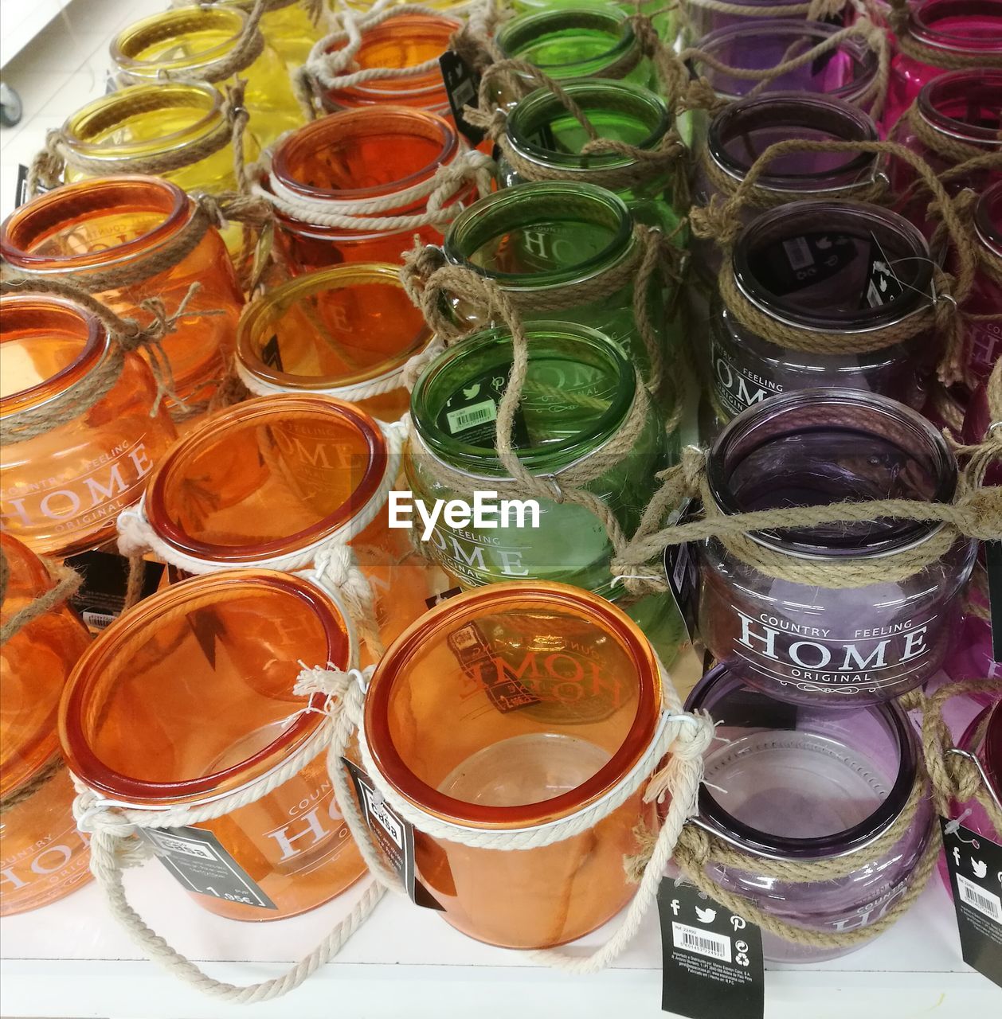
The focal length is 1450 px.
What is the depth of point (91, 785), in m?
0.456
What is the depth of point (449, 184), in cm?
62.0
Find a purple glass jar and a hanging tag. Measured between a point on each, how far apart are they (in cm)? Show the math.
Purple glass jar: at (801, 607), depth ≈ 44.1 cm
Hanging tag: at (390, 836), depth ≈ 46.1 cm
Gap across the image ≈ 14.7 cm
Depth gap = 46.1 - 44.1 = 2.0 cm
Straight-line distance = √(gap across the image² + depth gap²) = √(14.7² + 2.0²) = 14.8 cm
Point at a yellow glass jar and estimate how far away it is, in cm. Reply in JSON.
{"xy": [334, 337], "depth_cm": 63.8}
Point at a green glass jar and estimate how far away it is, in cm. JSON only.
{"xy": [546, 448], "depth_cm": 48.1}
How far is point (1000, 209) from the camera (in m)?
0.531
